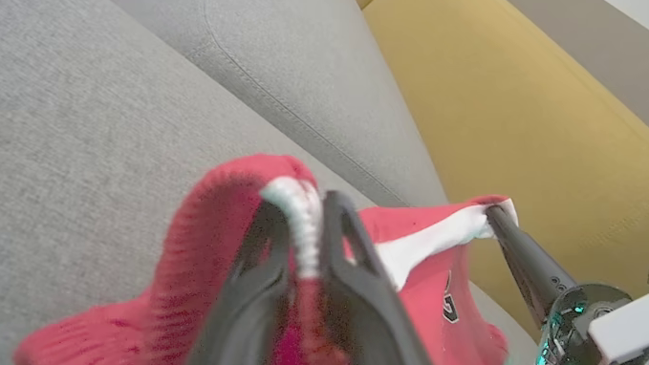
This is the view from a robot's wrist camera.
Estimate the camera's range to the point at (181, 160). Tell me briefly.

8.8 inches.

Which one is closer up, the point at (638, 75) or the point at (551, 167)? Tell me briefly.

Pretty sure it's the point at (551, 167).

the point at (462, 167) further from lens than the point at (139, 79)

Yep

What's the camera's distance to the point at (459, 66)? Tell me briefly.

The point at (459, 66) sits about 42.3 inches away.

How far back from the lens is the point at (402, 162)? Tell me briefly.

Approximately 27.1 inches.

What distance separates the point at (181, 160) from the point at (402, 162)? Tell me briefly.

Around 19.6 inches.

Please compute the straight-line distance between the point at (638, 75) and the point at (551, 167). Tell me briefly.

That's roughly 21.8 inches.

